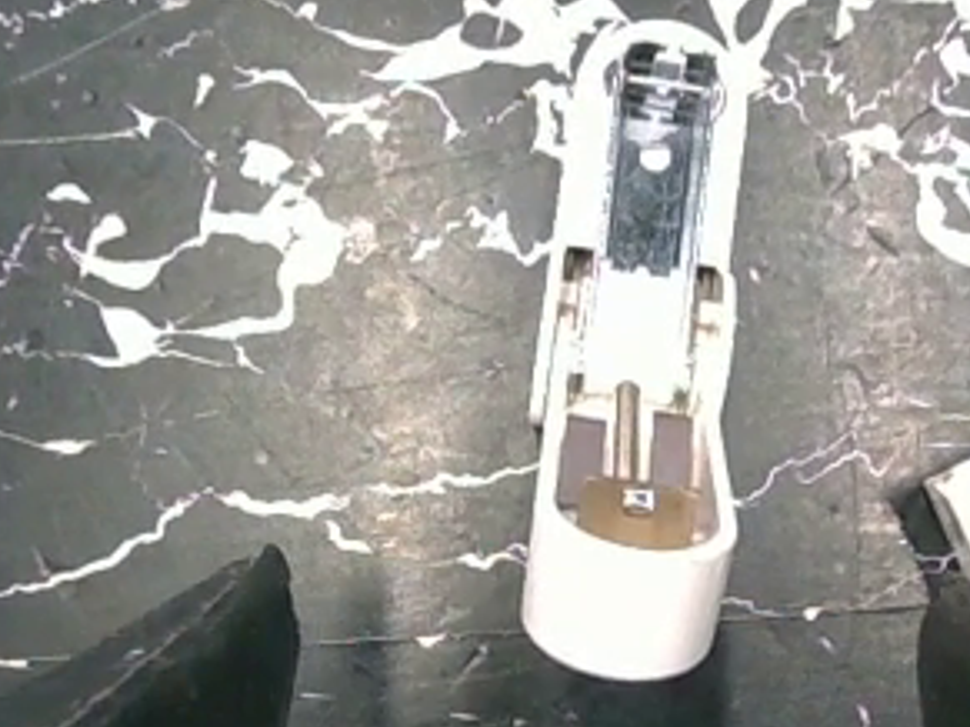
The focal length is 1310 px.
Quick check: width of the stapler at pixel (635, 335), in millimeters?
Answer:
28 millimeters
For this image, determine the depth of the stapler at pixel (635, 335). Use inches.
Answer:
7 inches
